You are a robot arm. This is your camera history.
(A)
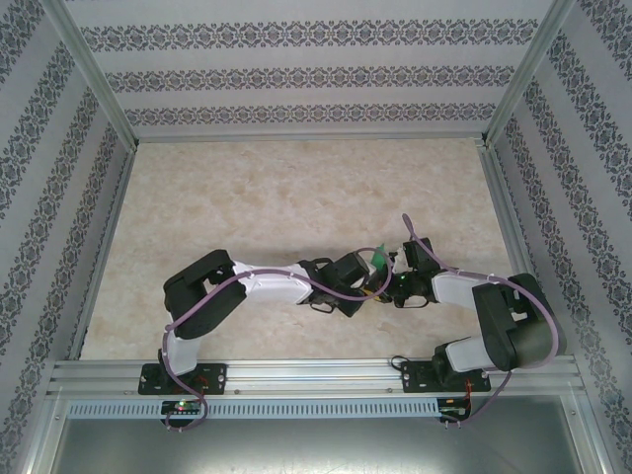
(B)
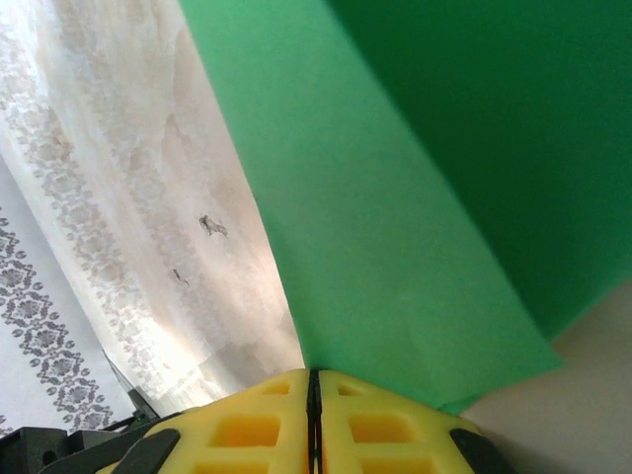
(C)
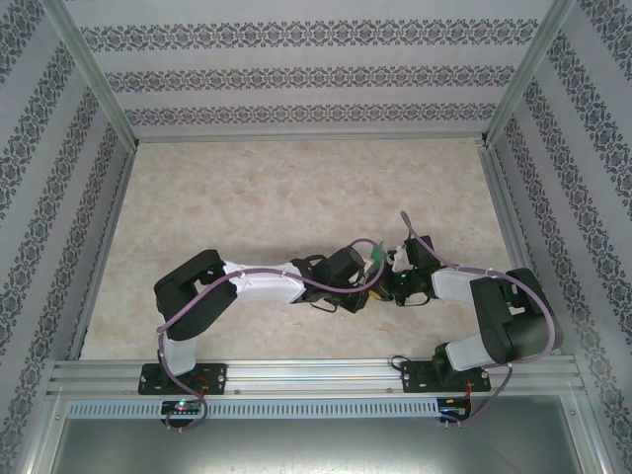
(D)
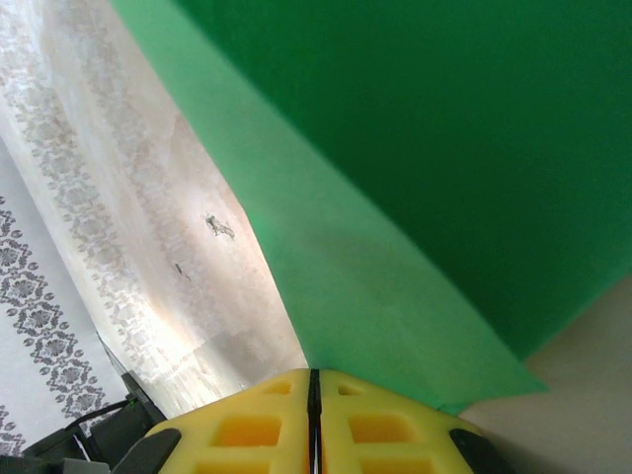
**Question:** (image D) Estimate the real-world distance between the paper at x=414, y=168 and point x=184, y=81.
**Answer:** It's about 2.5 inches.

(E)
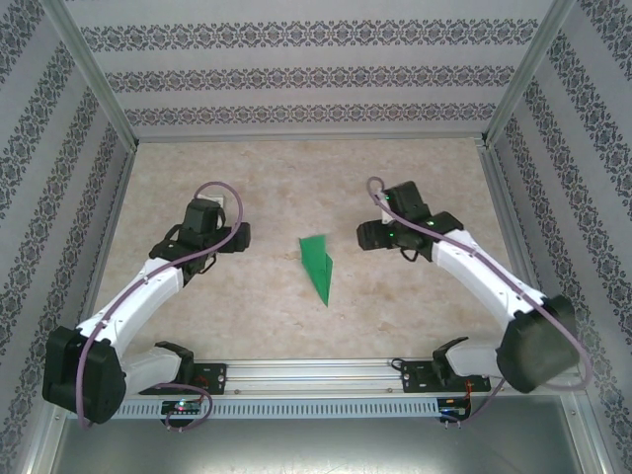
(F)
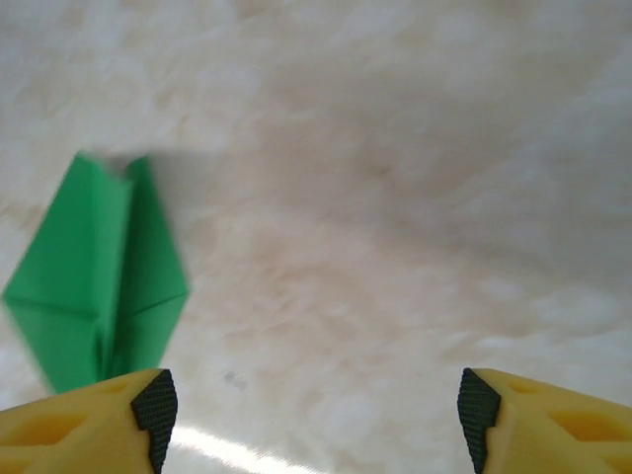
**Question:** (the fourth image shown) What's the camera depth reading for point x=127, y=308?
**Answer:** That's 12.1 inches.

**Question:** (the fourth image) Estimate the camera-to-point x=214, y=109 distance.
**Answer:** Around 3.3 inches.

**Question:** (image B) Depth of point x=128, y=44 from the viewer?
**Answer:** 4.0 inches or so.

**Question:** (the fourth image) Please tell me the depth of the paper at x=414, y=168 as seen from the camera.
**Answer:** I'd say 2.1 inches.

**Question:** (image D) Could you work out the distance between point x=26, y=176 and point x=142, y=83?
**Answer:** The distance is about 23.5 inches.

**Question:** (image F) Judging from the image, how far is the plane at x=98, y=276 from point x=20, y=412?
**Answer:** Approximately 7.2 inches.

